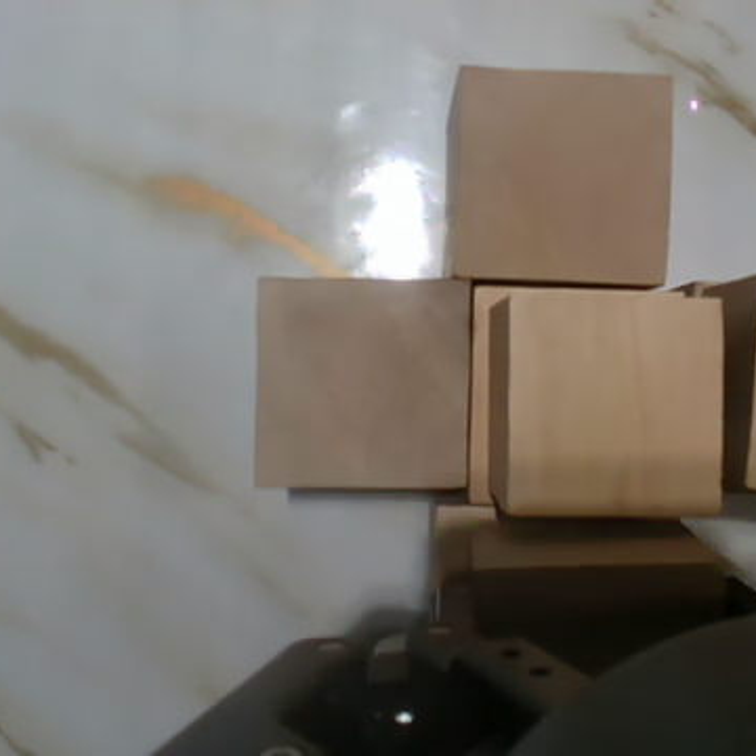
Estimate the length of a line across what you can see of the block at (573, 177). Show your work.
Physical size ≈ 5.9 cm
Edge pixels: (450, 172), (668, 182)
Size in the image = sqrt((668 - 450)^2 + (182 - 172)^2) = 218 px
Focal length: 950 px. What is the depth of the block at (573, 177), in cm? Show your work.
Depth = focal length * physical size / size in the image = 950 * 5.9 / 218 = 25.7 cm
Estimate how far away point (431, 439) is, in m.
0.257
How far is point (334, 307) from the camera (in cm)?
25.7
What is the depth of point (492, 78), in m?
0.256
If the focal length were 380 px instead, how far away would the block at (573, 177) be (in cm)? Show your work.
Depth = focal length * physical size / size in the image = 380 * 5.9 / 218 = 10.3 cm
